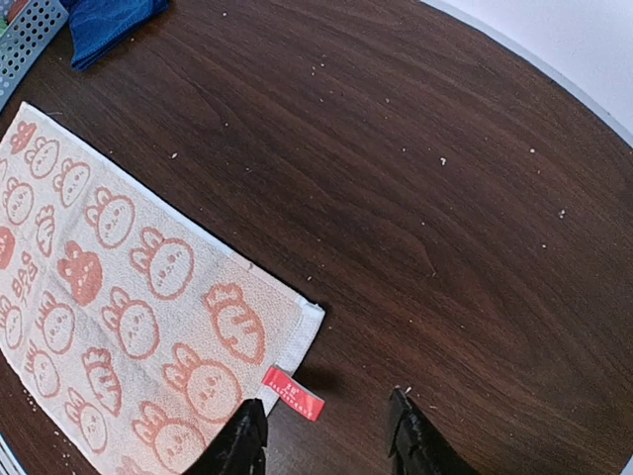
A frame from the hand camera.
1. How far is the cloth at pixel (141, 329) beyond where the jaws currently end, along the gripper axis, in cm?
12.5
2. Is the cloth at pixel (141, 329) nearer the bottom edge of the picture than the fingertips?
no
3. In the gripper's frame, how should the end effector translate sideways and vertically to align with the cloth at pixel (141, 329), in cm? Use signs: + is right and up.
[-14.7, -7.8]
